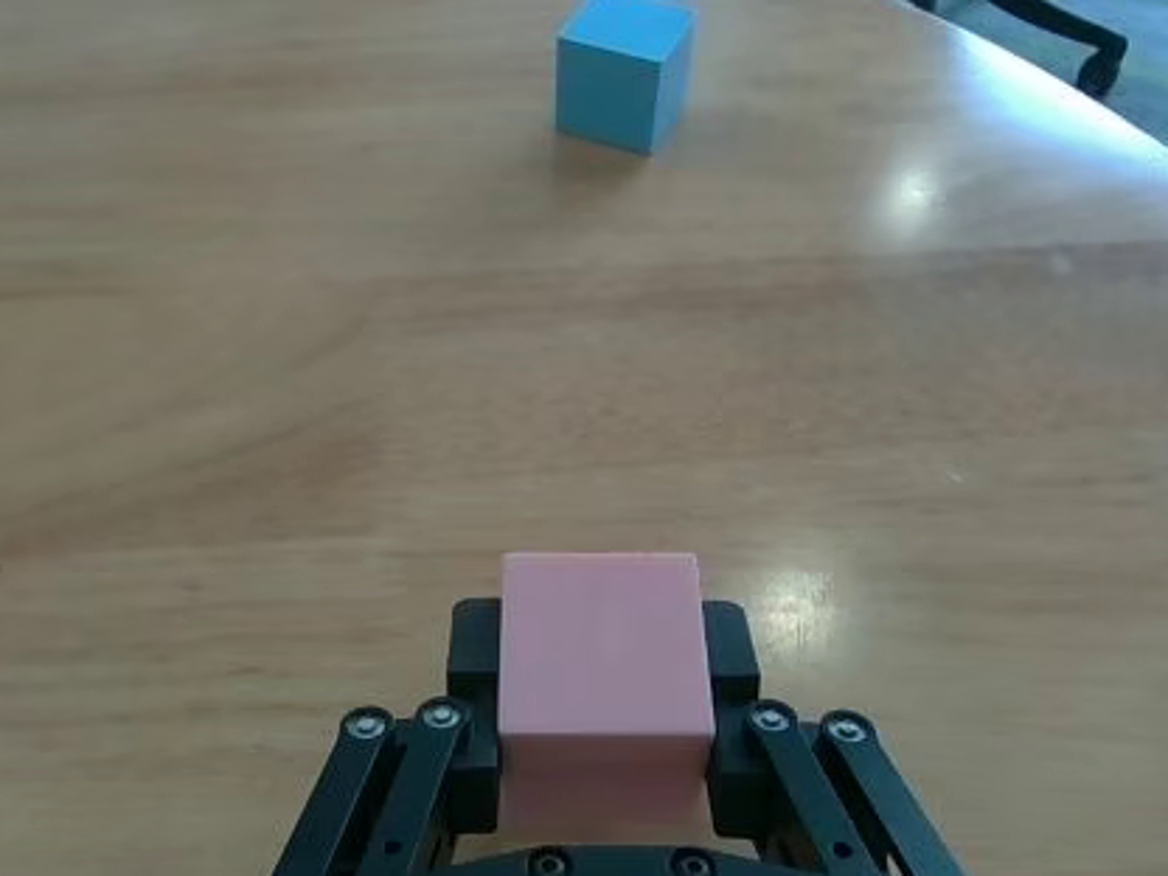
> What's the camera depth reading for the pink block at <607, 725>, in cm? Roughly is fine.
About 15 cm.
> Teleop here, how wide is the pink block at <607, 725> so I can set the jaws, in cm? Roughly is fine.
About 3 cm.
